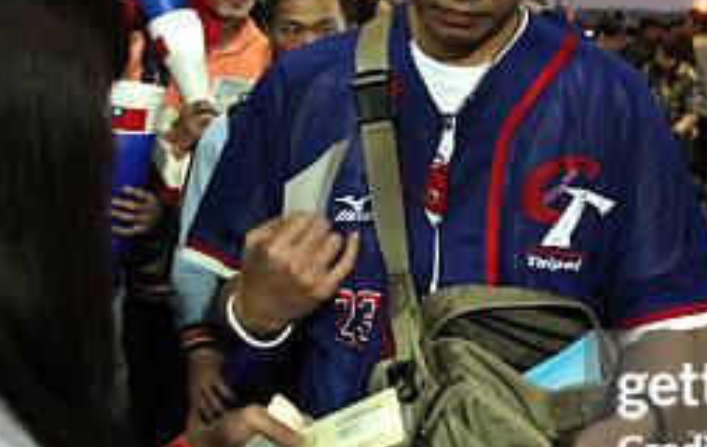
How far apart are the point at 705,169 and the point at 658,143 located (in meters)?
13.5

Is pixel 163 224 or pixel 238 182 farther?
pixel 163 224

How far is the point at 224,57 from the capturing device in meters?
4.93

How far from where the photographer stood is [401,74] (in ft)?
7.53

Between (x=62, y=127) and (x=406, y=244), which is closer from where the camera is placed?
(x=62, y=127)

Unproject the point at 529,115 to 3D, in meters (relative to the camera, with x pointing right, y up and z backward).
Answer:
(0.31, 0.19, -2.22)

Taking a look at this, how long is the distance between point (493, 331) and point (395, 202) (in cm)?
28

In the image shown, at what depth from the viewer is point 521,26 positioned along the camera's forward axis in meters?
2.31

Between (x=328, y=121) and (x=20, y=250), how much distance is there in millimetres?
1178

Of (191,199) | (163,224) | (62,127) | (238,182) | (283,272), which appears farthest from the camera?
(163,224)

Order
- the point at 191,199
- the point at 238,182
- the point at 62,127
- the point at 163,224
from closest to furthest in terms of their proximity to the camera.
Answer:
the point at 62,127 → the point at 238,182 → the point at 191,199 → the point at 163,224

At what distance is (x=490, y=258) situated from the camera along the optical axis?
2173 mm

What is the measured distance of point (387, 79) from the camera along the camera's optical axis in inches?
89.1

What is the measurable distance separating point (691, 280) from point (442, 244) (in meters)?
0.47

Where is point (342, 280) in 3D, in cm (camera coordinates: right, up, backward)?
(-2, -9, -205)

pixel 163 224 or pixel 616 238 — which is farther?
pixel 163 224

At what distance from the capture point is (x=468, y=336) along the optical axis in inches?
84.1

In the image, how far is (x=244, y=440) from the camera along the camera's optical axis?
176 cm

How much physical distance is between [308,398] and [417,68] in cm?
63

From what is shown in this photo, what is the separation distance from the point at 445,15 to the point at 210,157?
1.43 meters

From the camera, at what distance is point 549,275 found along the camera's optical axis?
2.18 metres

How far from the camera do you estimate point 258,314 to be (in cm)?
207

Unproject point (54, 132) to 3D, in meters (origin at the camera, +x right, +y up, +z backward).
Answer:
(-0.27, 0.08, -1.15)
